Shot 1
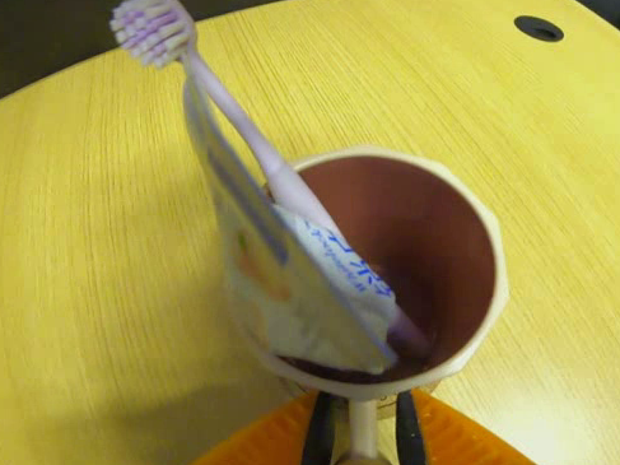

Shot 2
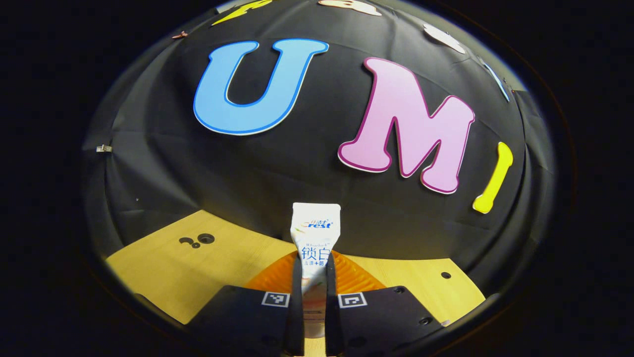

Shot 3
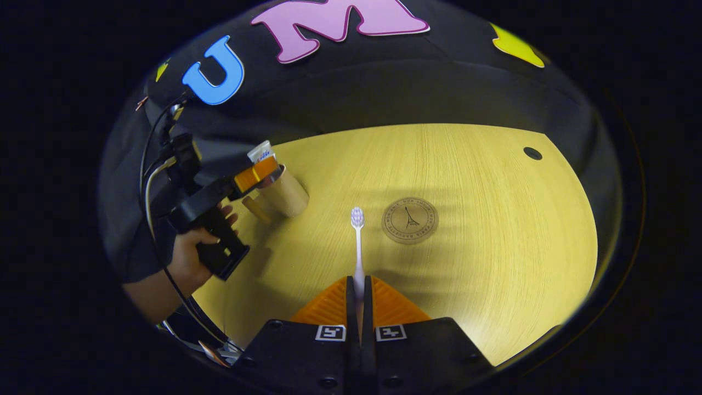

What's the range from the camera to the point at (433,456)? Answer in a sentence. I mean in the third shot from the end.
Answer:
The estimated depth of the point at (433,456) from the camera is 9.1 cm.
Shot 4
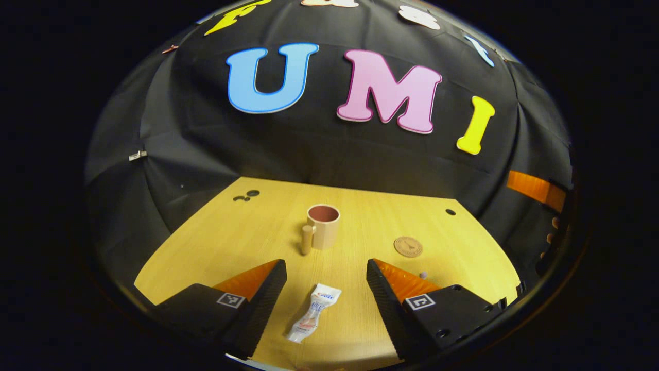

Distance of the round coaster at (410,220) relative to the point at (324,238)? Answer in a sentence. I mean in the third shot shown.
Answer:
In the real scene, the point at (324,238) and the round coaster at (410,220) are separated by 15.8 cm, point to point.
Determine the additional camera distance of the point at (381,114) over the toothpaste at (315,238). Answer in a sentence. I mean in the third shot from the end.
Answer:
How much farther the point at (381,114) is than the toothpaste at (315,238) from the camera: 14.9 cm.
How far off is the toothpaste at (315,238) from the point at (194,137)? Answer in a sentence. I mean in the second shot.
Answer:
The point at (194,137) and the toothpaste at (315,238) sit about 42.2 cm from each other.
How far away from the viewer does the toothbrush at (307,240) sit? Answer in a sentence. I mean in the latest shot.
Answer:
The range from the camera to the toothbrush at (307,240) is 32.9 cm.
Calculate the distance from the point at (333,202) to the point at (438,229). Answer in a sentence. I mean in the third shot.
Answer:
The distance from the point at (333,202) to the point at (438,229) is 21.7 cm.
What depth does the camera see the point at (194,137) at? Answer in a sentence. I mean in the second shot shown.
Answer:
The z-distance from the camera to the point at (194,137) is 31.6 cm.
